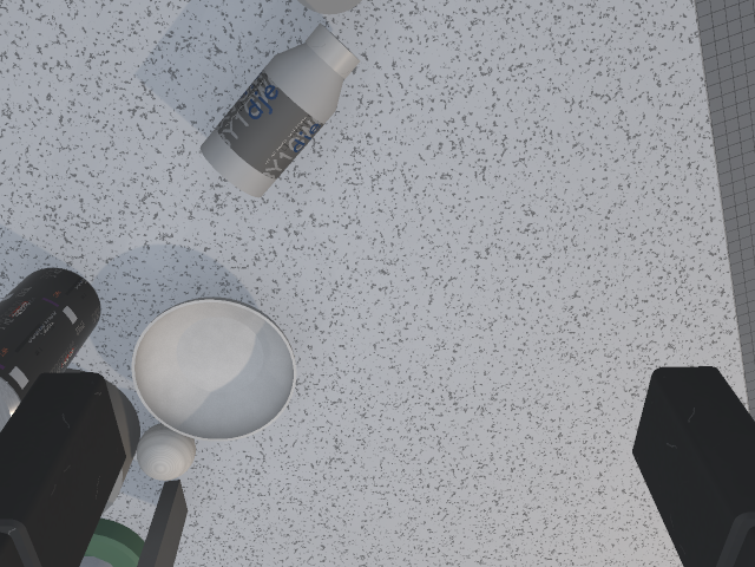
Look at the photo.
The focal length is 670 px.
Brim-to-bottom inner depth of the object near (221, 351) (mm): 25 mm
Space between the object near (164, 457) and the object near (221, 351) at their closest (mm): 5 mm
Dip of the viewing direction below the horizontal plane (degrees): 67°
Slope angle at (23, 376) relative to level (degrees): 90°
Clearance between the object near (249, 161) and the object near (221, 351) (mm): 70 mm
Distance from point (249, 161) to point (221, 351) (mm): 149 mm
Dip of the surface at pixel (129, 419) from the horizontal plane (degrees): 90°
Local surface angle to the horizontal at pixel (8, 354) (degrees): 90°
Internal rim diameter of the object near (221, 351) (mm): 102 mm
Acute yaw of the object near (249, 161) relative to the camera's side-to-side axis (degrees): 47°
